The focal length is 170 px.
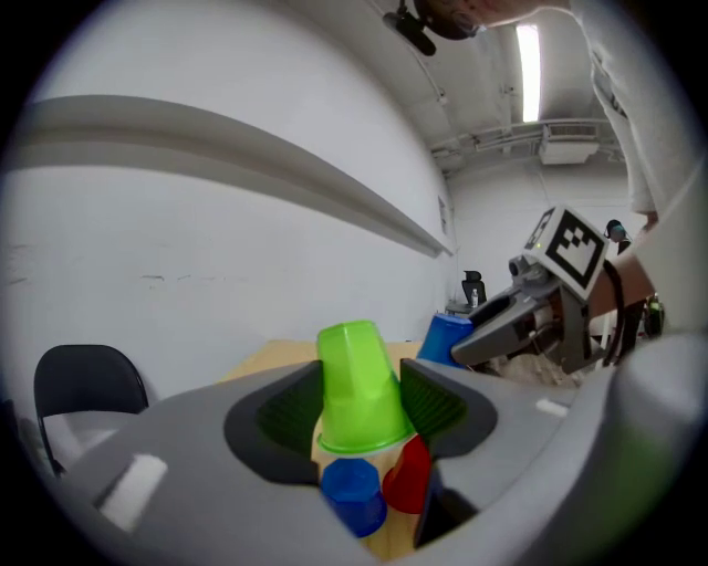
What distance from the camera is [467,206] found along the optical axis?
2.541 metres

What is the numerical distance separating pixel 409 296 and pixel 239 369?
1422 millimetres

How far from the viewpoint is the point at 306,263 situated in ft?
2.367

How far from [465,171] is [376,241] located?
9.653 feet

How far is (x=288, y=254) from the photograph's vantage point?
2.143 feet

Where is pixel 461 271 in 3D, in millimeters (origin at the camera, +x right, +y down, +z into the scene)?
(1800, -162, 2620)

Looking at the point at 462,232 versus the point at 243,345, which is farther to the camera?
the point at 462,232

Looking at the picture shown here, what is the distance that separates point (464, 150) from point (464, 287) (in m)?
2.210

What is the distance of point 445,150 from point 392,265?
2.397 metres

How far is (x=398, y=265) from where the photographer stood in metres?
1.374

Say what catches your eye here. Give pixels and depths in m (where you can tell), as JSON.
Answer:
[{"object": "small blue cup", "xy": [354, 493]}, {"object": "green cup", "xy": [358, 386], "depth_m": 0.098}]

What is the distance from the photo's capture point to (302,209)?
2.315 feet

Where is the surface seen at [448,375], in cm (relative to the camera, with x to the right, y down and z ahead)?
(5.0, 5.3, 7.8)

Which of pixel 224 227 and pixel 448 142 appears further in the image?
pixel 448 142

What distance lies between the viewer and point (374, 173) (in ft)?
2.874

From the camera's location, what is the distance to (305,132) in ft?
1.713

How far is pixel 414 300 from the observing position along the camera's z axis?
1.590 meters

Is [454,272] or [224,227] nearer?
[224,227]
